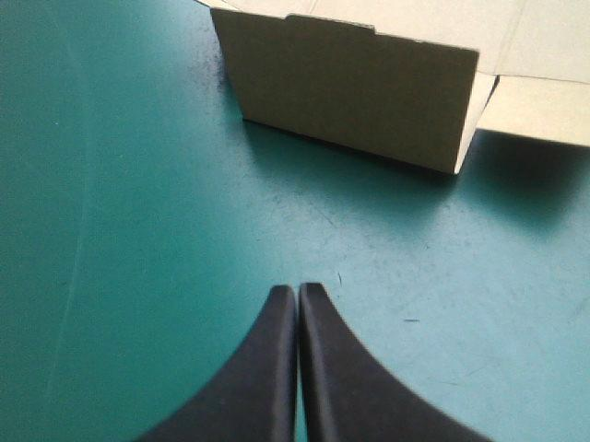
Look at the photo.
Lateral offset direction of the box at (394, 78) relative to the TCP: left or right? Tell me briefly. The box? right.
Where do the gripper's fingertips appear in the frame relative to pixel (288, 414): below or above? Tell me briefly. The gripper's fingertips appear above pixel (288, 414) in the frame.
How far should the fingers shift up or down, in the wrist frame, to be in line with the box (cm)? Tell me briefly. Should be 4.2 centimetres up.
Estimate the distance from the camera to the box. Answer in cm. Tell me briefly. Estimated at 27.5 centimetres.
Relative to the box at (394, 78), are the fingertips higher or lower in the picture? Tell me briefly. In the picture, the fingertips appear lower than the box at (394, 78).
